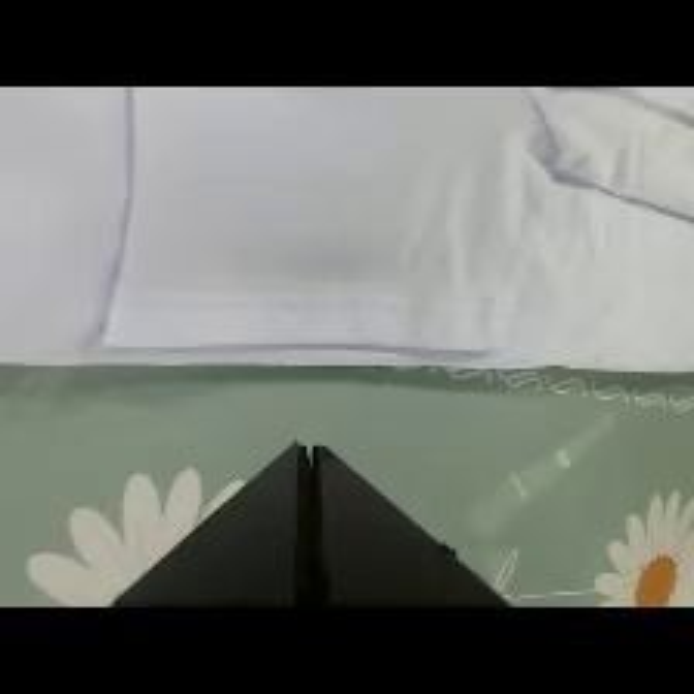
Prompt: Nearer to camera: the spot at (x=395, y=224), or the spot at (x=522, y=447)?
Response: the spot at (x=395, y=224)

Prompt: Give the depth of the spot at (x=676, y=522) relative to the camera.
Response: about 44.6cm

Prompt: For the spot at (x=608, y=463) and the spot at (x=66, y=453), whose distance to the camera is larger?
Response: the spot at (x=608, y=463)

Prompt: Please compute the straight-line distance between the spot at (x=395, y=224) and the spot at (x=66, y=453).
Response: about 15.7cm

Prompt: How far from the camera would you say the spot at (x=51, y=475) is?
Response: about 25.4cm

Prompt: How far away does the spot at (x=144, y=295) sit from the point where this was shot?
Response: about 26.0cm

